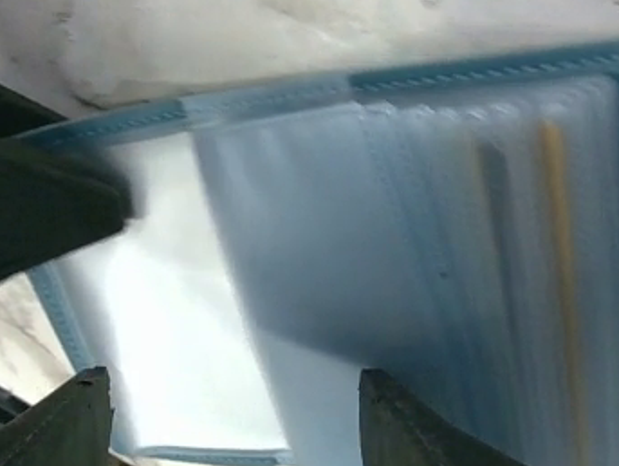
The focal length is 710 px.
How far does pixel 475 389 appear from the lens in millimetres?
147

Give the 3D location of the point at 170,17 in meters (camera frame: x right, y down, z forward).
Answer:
(-0.031, -0.048, 0.160)

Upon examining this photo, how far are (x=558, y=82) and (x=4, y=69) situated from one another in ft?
0.487

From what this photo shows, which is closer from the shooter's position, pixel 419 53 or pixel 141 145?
pixel 419 53

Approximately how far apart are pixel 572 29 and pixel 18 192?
11.2 centimetres

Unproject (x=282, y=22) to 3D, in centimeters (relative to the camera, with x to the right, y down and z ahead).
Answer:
(-0.6, -4.2, 14.6)

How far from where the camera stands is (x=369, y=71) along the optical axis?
14.0 cm

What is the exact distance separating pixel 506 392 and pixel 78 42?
0.429 ft

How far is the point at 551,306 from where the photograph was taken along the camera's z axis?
0.448ft

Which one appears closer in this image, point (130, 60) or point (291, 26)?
point (291, 26)

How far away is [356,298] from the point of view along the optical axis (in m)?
0.156

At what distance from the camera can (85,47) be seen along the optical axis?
6.96 inches

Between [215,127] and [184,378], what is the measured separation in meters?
0.075

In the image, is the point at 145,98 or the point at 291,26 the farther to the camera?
the point at 145,98

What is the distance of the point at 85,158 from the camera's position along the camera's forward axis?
0.173m

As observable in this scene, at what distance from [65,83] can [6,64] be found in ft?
0.076

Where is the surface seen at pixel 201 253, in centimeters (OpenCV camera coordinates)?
(-2.7, 0.5, 17.6)

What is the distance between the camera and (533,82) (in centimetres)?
12.4

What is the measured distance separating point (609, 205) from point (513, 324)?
0.029 m

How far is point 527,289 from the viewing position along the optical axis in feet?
0.448

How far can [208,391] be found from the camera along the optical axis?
0.193 meters
